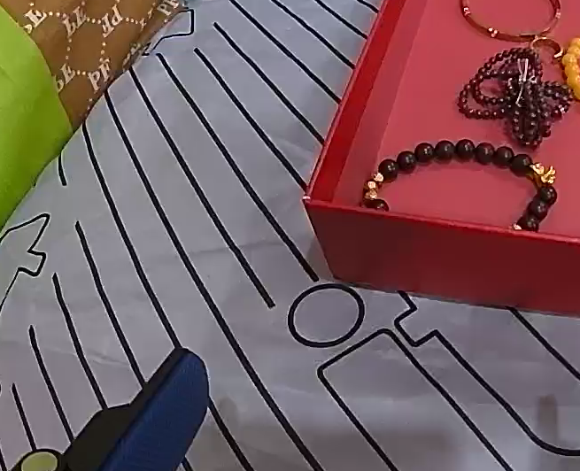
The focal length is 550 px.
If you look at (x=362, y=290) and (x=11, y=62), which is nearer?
(x=362, y=290)

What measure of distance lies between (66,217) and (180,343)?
9.0 centimetres

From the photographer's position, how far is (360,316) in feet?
0.605

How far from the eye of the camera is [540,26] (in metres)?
0.241

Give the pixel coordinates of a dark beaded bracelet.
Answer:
(458, 180)

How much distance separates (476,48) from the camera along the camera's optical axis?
0.241m

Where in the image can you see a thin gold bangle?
(511, 4)

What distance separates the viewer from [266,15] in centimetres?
29.2

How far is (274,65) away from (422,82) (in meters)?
0.076

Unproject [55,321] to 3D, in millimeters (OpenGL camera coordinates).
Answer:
(-99, -36, -211)

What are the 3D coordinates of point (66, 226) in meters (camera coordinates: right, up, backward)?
(-0.104, 0.003, -0.237)

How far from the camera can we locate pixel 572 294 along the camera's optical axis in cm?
15.0

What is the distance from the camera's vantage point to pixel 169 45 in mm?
296

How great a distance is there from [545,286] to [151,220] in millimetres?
157

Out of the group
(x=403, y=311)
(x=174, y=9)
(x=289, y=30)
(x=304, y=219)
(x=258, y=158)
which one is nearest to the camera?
(x=403, y=311)

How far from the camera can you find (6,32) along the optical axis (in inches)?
9.38

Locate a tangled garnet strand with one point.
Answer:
[506,96]

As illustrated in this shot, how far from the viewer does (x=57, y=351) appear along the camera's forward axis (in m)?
0.204

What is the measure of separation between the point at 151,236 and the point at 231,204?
0.037 meters

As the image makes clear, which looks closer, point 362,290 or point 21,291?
point 362,290
